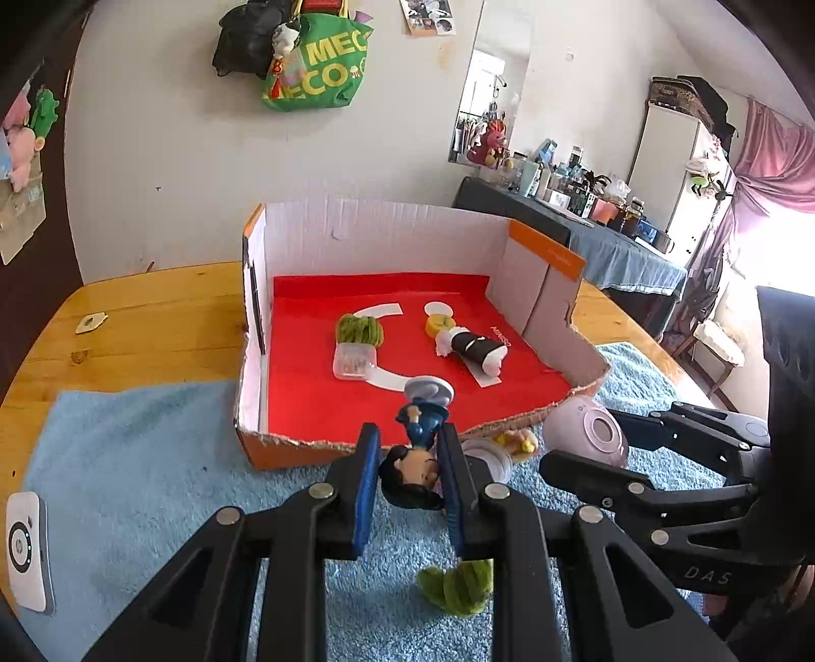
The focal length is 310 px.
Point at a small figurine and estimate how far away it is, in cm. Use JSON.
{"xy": [485, 352], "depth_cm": 25.9}
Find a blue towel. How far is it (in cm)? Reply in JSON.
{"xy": [171, 463], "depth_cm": 15.4}
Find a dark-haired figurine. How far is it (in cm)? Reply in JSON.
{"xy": [408, 470], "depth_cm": 10.2}
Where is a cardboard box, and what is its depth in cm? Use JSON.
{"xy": [315, 235], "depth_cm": 28.4}
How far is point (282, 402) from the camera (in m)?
0.21
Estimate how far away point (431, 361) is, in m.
0.27
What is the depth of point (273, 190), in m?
1.01
